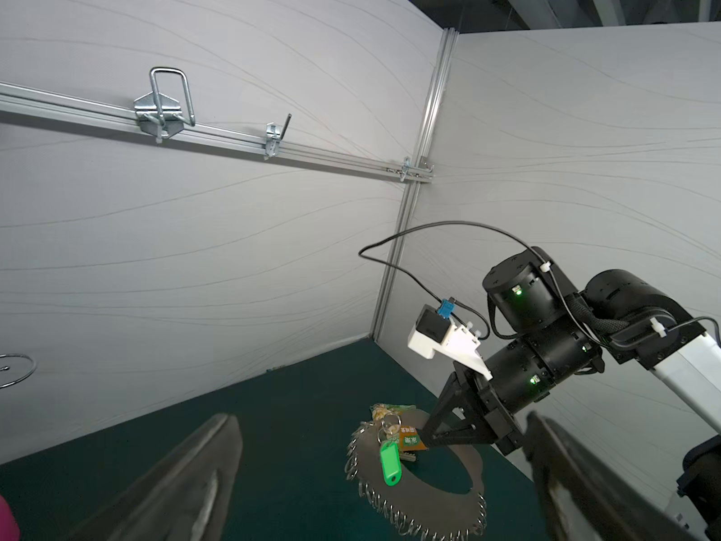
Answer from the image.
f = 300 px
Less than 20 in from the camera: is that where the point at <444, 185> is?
No
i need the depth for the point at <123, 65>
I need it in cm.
45.9
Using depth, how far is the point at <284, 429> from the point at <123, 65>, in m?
0.693
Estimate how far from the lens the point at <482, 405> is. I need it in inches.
11.9
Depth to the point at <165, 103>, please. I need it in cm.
45.8
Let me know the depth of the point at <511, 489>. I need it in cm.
68.4
